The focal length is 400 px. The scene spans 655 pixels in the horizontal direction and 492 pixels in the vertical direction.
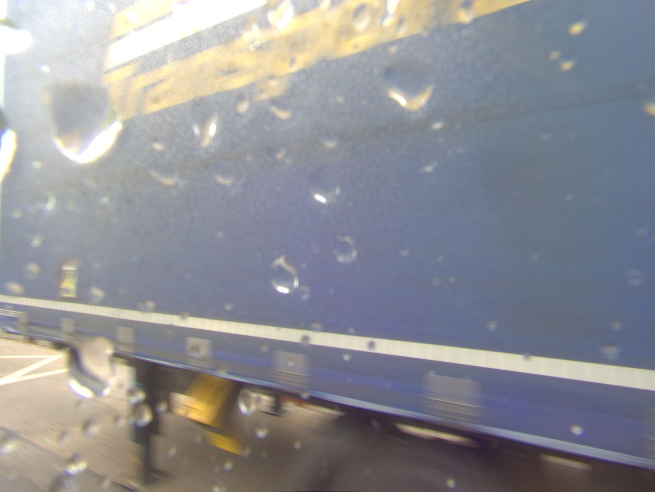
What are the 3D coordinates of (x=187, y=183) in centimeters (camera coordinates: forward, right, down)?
(192, -67, -29)

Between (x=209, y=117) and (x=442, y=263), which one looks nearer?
(x=442, y=263)

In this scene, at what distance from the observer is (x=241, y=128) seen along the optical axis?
1.58 metres

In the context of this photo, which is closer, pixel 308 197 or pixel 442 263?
pixel 442 263

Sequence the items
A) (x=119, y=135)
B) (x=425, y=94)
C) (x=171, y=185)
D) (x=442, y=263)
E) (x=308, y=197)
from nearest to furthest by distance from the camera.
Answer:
1. (x=425, y=94)
2. (x=442, y=263)
3. (x=308, y=197)
4. (x=171, y=185)
5. (x=119, y=135)

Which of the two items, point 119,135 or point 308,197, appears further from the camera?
point 119,135

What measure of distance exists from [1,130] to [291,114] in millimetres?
2708

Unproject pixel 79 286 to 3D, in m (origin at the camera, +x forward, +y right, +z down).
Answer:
(2.31, -1.45, 0.23)

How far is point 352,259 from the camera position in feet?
4.25

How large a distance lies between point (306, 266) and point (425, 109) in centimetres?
63

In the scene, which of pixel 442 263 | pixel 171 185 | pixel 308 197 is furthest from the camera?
pixel 171 185

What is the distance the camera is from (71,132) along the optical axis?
7.89 feet

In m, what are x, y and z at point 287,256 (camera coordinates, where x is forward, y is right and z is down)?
(1.64, -0.16, 0.04)

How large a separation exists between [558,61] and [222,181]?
1.17 metres

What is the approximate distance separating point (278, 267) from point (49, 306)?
5.55 ft

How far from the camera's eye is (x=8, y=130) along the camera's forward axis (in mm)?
2908

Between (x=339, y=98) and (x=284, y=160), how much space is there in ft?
0.99

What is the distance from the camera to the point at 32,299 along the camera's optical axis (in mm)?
2610

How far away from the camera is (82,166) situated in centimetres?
235

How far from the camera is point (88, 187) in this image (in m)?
2.34

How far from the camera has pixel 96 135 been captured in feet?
7.60

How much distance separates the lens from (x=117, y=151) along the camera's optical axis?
2.20m

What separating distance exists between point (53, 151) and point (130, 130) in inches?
30.1
